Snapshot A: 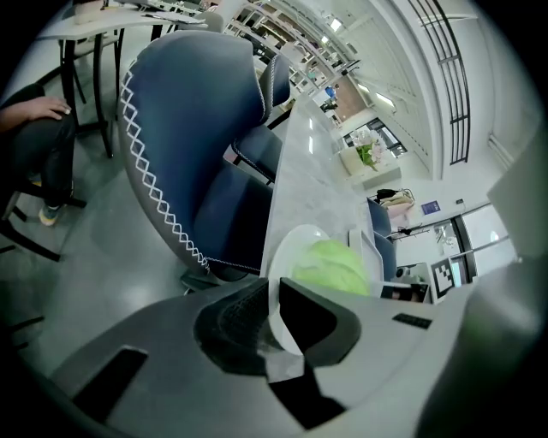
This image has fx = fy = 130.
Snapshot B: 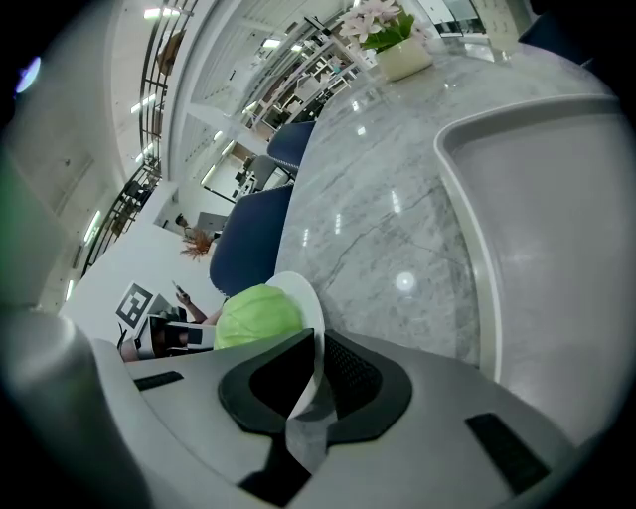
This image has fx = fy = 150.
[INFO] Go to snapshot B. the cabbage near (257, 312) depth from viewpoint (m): 0.121
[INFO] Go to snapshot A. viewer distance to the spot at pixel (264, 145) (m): 0.661
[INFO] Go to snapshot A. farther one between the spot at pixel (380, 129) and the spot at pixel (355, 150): spot at pixel (380, 129)
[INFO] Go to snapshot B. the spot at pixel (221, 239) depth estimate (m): 0.338
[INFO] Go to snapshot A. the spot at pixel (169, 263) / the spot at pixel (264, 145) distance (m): 0.853
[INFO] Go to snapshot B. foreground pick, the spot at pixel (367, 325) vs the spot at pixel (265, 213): spot at pixel (367, 325)
